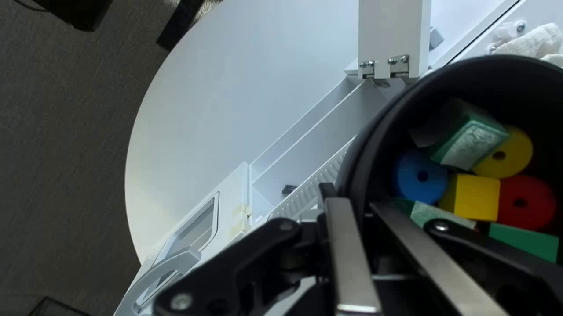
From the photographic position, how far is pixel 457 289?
0.079 metres

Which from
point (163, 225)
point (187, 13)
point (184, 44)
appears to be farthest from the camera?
point (187, 13)

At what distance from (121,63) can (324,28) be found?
3.296 feet

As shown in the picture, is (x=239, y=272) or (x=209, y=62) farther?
(x=209, y=62)

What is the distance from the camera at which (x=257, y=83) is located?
638 mm

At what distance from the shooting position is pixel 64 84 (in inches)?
51.30

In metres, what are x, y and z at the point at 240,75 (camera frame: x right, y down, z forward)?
(-0.082, -0.166, 0.632)

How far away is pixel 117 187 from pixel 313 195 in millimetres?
1383

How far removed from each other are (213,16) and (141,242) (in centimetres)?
49.4

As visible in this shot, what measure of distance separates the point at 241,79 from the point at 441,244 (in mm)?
569

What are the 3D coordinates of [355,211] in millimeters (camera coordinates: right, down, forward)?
(29, 21, 130)

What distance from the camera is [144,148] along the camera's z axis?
25.72 inches

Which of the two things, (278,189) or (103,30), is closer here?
(278,189)

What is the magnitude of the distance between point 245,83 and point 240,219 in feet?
1.162

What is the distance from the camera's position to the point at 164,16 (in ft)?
4.150

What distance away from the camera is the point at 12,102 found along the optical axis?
1.305 metres

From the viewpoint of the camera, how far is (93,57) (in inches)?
50.58

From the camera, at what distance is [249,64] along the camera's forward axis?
628mm

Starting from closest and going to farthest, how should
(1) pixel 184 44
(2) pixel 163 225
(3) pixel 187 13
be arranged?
(1) pixel 184 44 → (2) pixel 163 225 → (3) pixel 187 13

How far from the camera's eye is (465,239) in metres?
0.113

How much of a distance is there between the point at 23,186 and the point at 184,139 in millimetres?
1188

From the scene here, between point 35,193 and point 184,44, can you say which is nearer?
point 184,44

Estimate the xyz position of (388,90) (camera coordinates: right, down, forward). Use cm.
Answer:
(14.5, -9.5, 44.3)
